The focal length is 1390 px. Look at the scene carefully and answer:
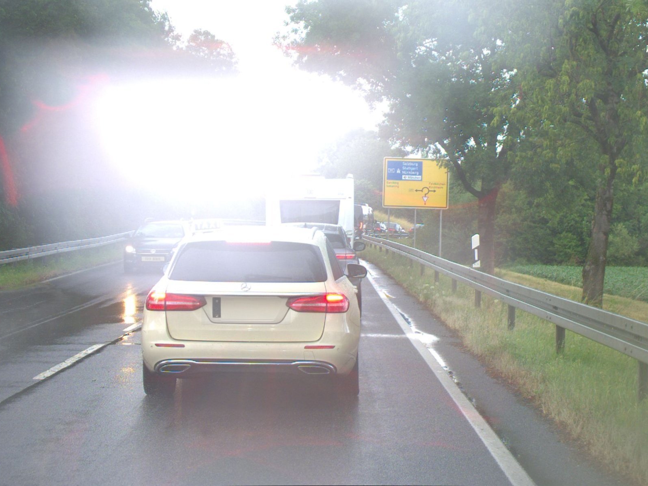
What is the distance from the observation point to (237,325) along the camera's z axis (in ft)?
35.5

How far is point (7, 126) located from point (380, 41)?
12428mm

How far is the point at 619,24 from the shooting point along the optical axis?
29.4 metres

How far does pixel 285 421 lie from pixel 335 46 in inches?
1463

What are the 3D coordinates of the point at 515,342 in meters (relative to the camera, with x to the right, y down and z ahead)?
(2.25, 1.16, 16.26)

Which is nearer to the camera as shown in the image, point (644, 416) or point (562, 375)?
point (644, 416)

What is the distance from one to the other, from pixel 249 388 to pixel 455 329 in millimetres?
9817

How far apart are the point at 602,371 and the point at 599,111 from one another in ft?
62.1

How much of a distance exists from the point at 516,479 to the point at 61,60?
105 ft

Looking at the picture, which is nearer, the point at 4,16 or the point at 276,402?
the point at 276,402

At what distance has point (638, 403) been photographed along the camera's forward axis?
10929mm

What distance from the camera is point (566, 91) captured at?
26201mm

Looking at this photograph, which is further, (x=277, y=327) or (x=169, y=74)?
(x=169, y=74)

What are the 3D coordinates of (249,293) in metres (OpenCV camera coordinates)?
(-0.58, 0.39, 10.79)

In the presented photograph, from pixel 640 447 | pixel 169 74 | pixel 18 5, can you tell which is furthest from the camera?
pixel 169 74

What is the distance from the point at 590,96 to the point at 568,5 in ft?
10.3

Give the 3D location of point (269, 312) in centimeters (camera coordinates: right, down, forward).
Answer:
(-43, 55, 1093)

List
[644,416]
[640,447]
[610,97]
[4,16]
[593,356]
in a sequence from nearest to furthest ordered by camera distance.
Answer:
[640,447], [644,416], [593,356], [610,97], [4,16]

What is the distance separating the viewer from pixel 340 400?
444 inches

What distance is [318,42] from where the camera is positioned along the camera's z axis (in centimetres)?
4816

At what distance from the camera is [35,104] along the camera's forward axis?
125 ft

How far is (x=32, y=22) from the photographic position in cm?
3570

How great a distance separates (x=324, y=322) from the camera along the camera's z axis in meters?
10.9
